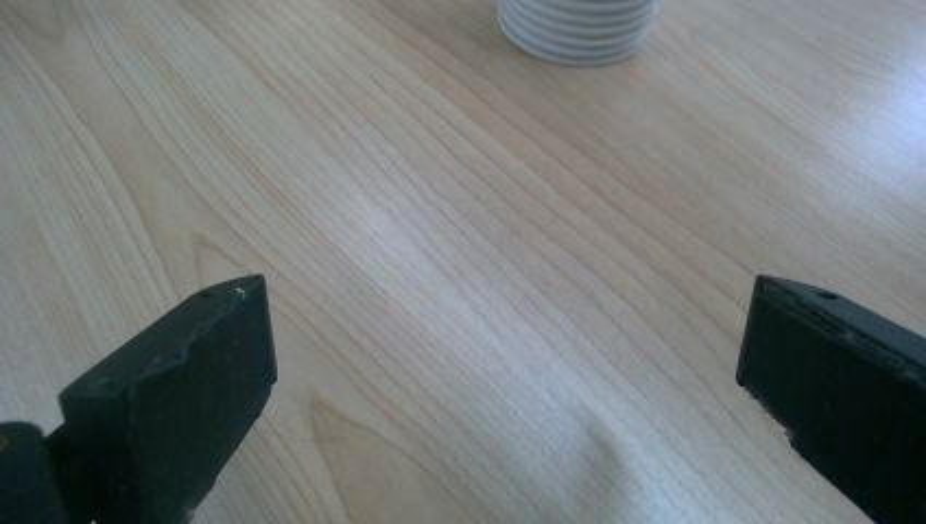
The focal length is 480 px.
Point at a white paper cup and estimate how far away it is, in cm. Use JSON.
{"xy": [571, 31], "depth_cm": 19.8}
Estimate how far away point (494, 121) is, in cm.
19.4
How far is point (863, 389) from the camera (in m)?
0.066
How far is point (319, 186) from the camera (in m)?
0.174
